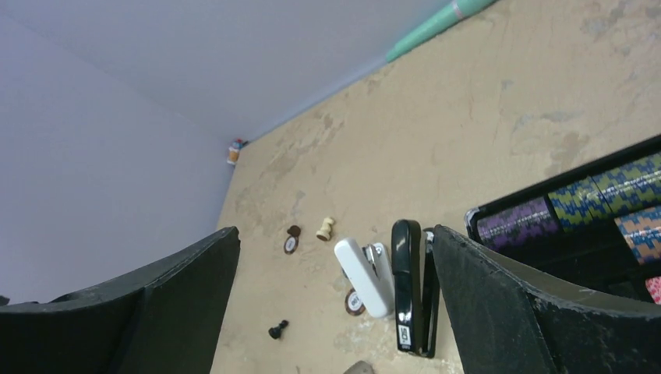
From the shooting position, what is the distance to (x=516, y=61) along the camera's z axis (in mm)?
456

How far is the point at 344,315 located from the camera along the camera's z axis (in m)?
0.481

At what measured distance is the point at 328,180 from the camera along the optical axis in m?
0.645

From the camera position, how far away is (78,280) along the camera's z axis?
2.399ft

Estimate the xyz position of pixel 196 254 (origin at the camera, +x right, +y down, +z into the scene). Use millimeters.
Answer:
(-44, 20, 106)

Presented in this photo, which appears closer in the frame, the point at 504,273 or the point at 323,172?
the point at 504,273

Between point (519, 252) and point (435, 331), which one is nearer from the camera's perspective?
point (519, 252)

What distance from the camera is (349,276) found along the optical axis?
1.368 ft

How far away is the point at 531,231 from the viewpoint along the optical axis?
314 mm

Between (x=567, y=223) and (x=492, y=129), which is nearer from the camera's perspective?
(x=567, y=223)

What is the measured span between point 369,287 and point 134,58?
783 mm

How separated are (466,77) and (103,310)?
540 mm

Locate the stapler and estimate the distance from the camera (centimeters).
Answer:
(362,272), 40.8 centimeters

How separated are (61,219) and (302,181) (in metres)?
0.540

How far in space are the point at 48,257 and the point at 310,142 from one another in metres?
0.606

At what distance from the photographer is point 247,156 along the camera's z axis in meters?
0.978

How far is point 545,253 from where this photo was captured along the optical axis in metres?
0.316

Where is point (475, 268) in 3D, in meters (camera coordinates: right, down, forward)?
(0.042, 0.023, 0.102)
